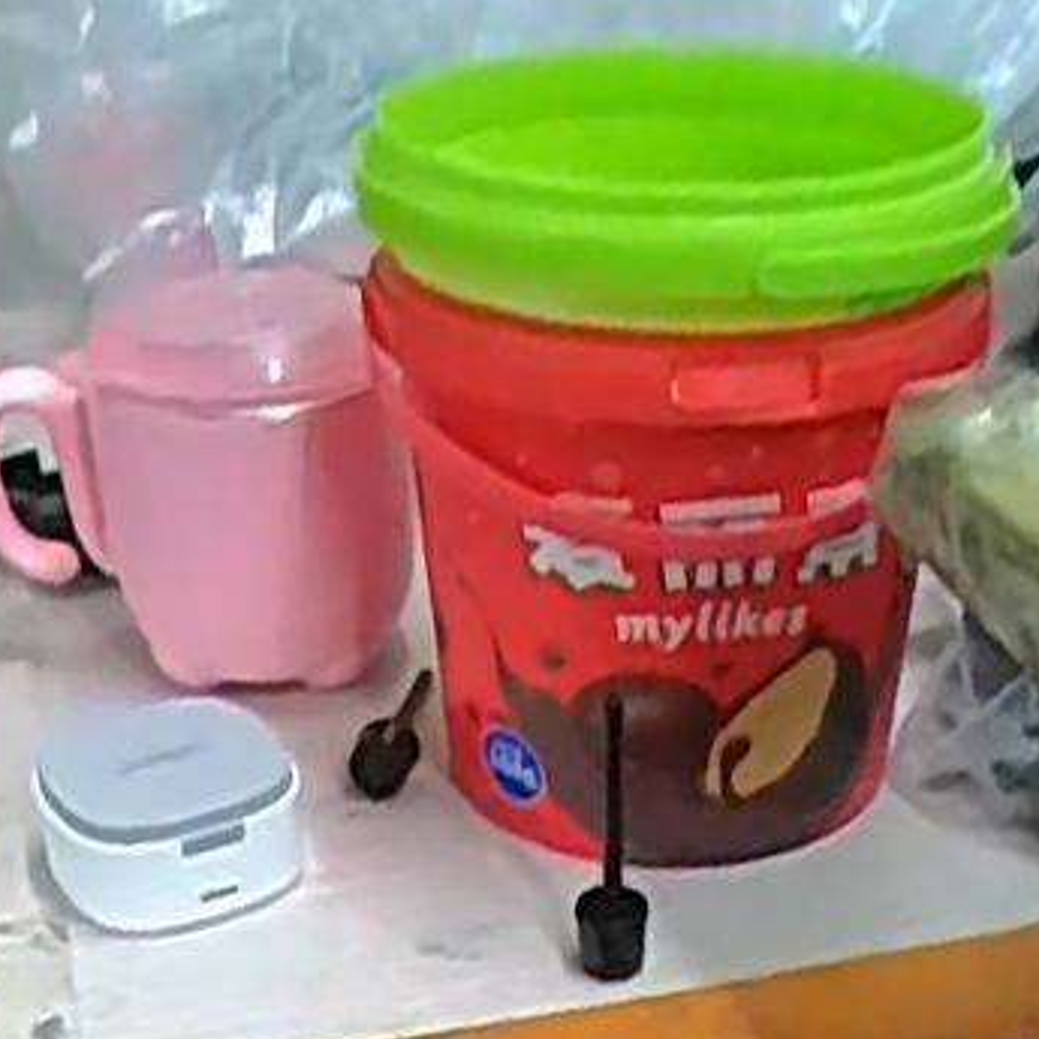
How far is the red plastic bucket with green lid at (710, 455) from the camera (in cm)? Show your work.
Edges: (683, 45), (683, 866)
True size: about 18.5 cm
Size in the image = 866 - 45 = 821 px
Focal length: about 2040 px
Distance from the camera = focal length * true size / size in the image = 2040 * 18.5 / 821 = 46.0 cm
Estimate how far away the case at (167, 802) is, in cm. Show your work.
Edges: (30, 792), (300, 792)
True size: about 6.0 cm
Size in the image = 300 - 30 = 270 px
Distance from the camera = focal length * true size / size in the image = 2040 * 6.0 / 270 = 45.3 cm
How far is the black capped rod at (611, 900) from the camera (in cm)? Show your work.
Edges: (611, 692), (611, 983)
True size: about 5.9 cm
Size in the image = 983 - 692 = 291 px
Distance from the camera = focal length * true size / size in the image = 2040 * 5.9 / 291 = 41.4 cm
